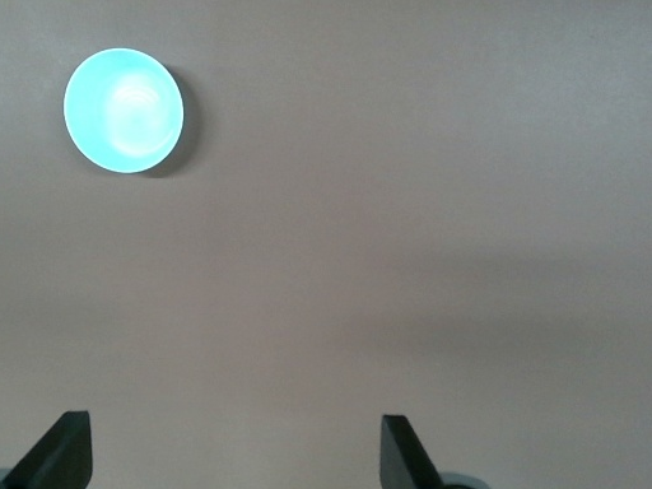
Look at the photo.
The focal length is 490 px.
Operator: Determine the physical width of the blue bowl. Report lengths in inches. Answer in JSON.
Robot: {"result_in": 5}
